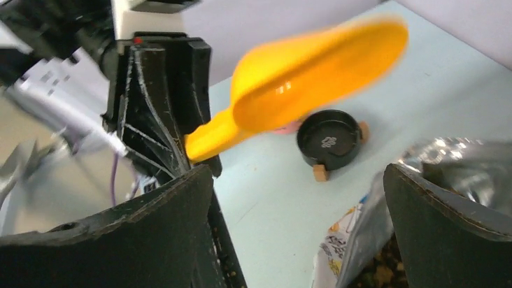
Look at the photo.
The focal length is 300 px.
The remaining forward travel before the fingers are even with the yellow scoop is 2.1 inches.
